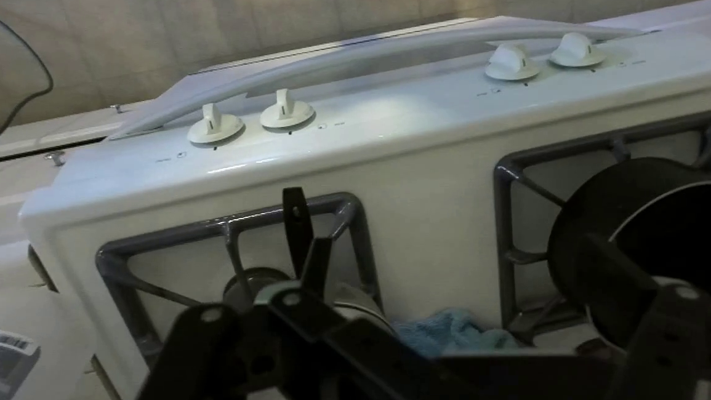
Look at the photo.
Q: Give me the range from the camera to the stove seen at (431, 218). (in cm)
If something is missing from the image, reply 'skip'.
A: Roughly 48.4 cm.
